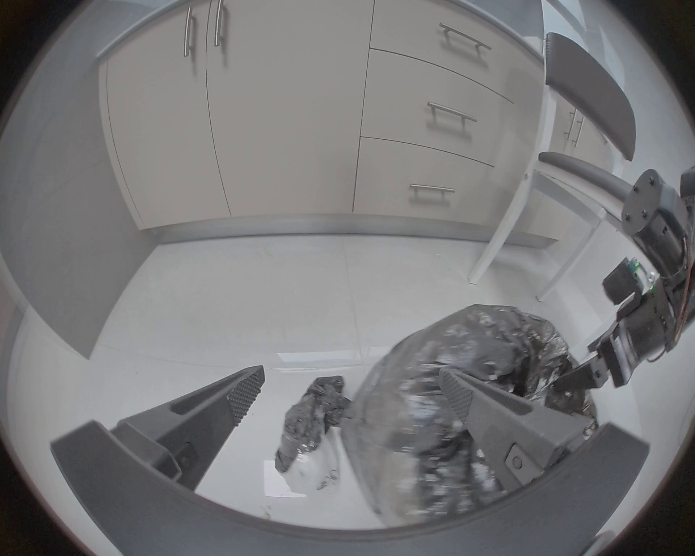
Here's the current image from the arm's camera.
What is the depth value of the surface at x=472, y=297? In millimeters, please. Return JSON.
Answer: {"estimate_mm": 500}
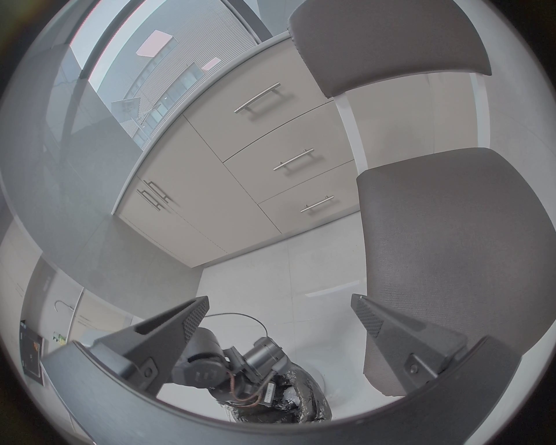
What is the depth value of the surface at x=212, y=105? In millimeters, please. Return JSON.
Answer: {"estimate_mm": 360}
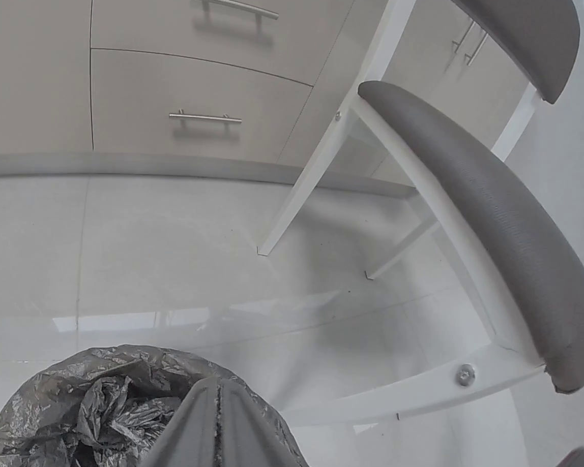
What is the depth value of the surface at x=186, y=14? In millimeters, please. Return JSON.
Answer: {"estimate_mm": 335}
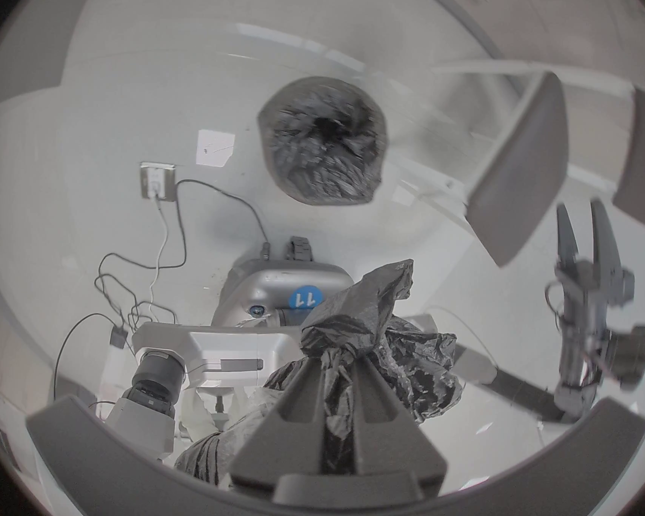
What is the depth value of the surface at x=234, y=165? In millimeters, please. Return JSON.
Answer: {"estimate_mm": 507}
